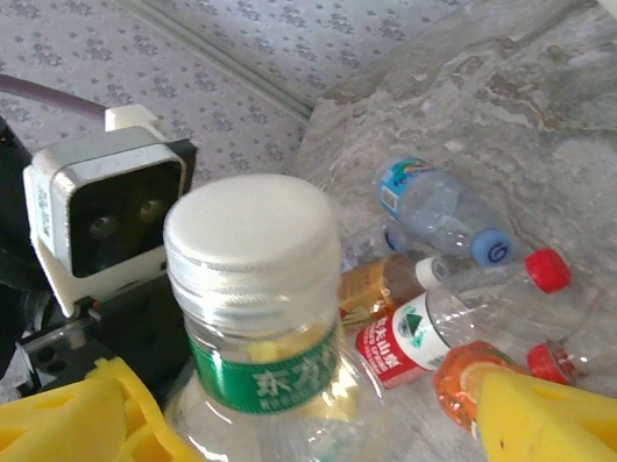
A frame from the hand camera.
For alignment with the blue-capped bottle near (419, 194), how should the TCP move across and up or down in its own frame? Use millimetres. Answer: You'd move 123 millimetres to the right and 94 millimetres down.
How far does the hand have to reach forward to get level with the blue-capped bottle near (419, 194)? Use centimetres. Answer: Around 35.2 centimetres to go.
